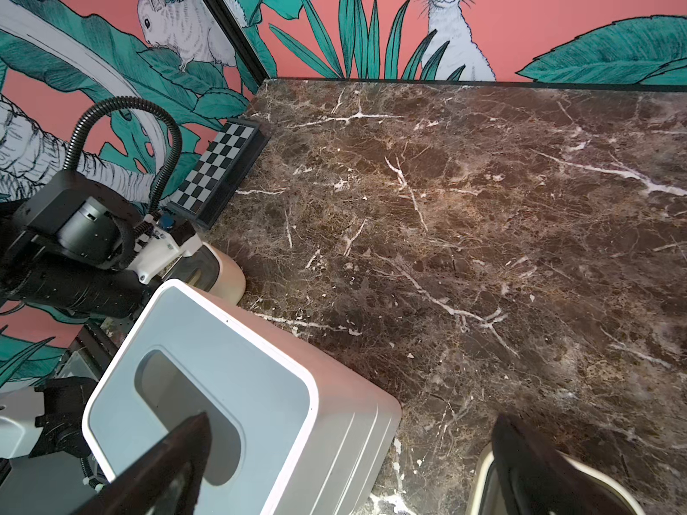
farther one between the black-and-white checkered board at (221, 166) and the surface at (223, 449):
The black-and-white checkered board at (221, 166)
